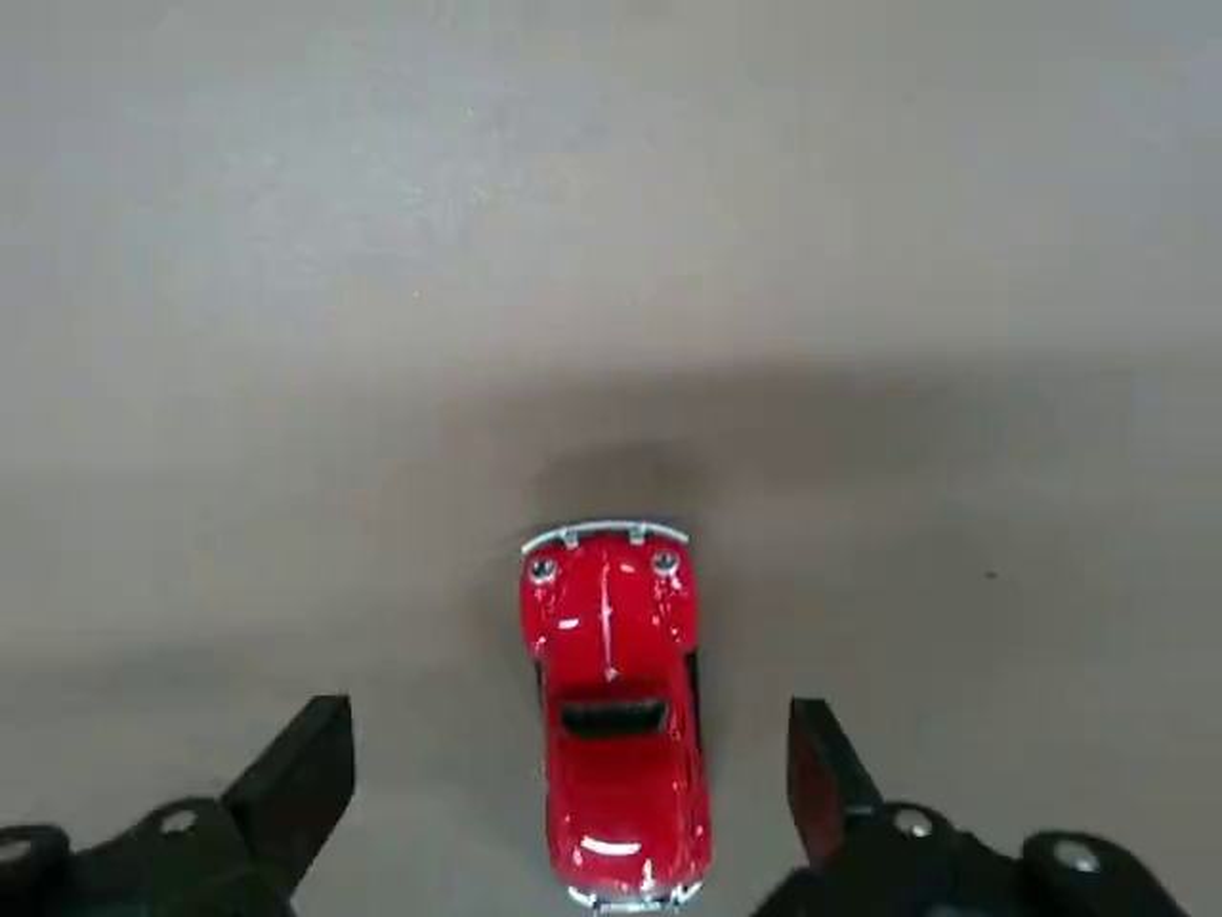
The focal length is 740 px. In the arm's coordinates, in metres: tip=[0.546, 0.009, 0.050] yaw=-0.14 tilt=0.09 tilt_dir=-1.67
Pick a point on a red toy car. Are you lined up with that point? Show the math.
Red toy car: at (611, 707)
Spot straight below the gripper: (581, 659)
Gap right in the image ≈ 0.007 m
Gap up in the image ≈ -0.010 m
Image right, in the arm's axes = (cos(yaw), sin(yaw)) = (cos(-0.14), sin(-0.14)) = (0.990, -0.140)
Image up, in the arm's axes = (-sin(yaw), cos(yaw)) = (0.140, 0.990)
Move = gap right × image right + gap up × image up = 0.007 × (0.990, -0.140) + (-0.010) × (0.140, 0.990) = (0.006, -0.011) m
Goal = tip + move = (0.546, 0.009) + (0.006, -0.011) = (0.552, -0.002) m
Length of the move = √(0.006² + (-0.011)²) = 0.013 m
Lined up (within 0.02 m)? 0.013 < 0.02, so yes
